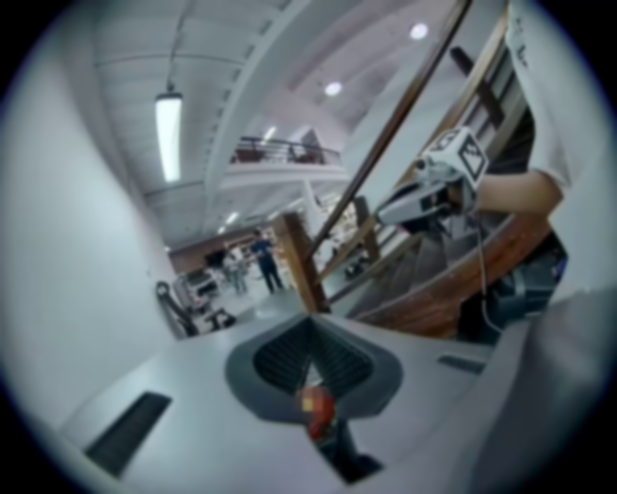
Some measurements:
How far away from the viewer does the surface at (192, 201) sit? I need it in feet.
9.3
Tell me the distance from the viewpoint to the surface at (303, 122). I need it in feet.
14.7
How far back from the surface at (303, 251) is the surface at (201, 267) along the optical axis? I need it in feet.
10.7
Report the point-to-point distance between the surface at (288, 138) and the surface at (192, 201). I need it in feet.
14.2
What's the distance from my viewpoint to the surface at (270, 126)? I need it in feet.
13.5
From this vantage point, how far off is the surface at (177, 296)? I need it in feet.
6.3
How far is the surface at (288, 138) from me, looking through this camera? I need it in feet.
16.5
